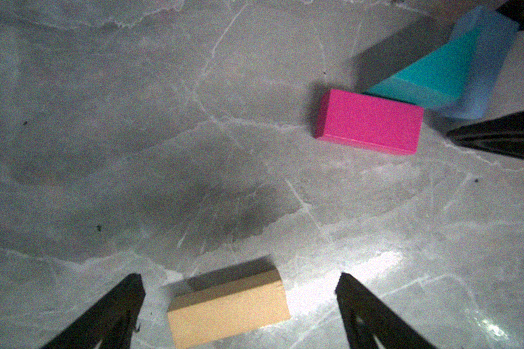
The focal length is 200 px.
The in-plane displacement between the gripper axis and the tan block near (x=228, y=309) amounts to 1 cm left and 5 cm down.
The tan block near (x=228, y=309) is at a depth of 13 cm.
